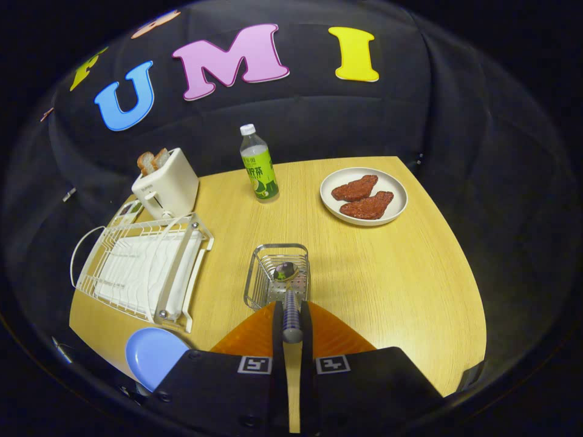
Locate a white plate with one point. (Use 'N/A' if it's out of view.)
Answer: 393,192
Compute the depth of the white toaster at 167,182 in camera coordinates. Roughly is fine. (Use 'N/A' if it's out of view.)
Answer: 42 centimeters
I need to know if the green-labelled bottle at 259,163 is closer than 60 centimeters to the camera. (Use 'N/A' if it's out of view.)
Answer: Yes
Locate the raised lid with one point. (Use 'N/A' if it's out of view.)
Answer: N/A
Kindly provide the distance between the surface at 413,236 and the surface at 133,254. Roughly is fine.
Answer: 69 centimeters
Where in the image can you see the white dish rack? (Use 'N/A' if it's out of view.)
Answer: 143,270
What's the range from the camera to the surface at 351,312? Roughly is fine.
Answer: 26 centimeters
